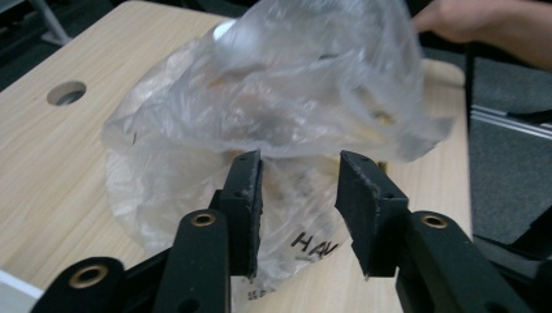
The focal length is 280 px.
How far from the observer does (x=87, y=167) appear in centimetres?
31.3

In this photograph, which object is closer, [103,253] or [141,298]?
[141,298]

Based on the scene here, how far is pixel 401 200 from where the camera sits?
7.1 cm

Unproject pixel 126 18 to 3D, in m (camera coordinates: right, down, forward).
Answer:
(-0.262, -0.242, 0.493)

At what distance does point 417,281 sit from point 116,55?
1.623ft

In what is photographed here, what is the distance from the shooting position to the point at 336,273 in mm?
253

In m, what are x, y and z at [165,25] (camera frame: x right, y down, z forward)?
(-0.188, -0.224, 0.481)

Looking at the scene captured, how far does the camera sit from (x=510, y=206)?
3.193 feet

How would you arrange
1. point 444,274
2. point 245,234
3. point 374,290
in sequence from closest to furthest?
point 444,274 → point 245,234 → point 374,290

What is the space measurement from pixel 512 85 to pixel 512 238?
0.79 meters

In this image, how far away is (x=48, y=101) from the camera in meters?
0.38

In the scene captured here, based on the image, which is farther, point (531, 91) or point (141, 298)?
point (531, 91)

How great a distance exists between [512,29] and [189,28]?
1.441 ft

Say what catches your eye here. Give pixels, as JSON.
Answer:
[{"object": "bag", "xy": [274, 98]}]

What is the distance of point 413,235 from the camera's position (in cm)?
6.6

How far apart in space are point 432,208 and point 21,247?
0.40 metres

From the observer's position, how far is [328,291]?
0.800ft

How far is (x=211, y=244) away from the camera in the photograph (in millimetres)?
62
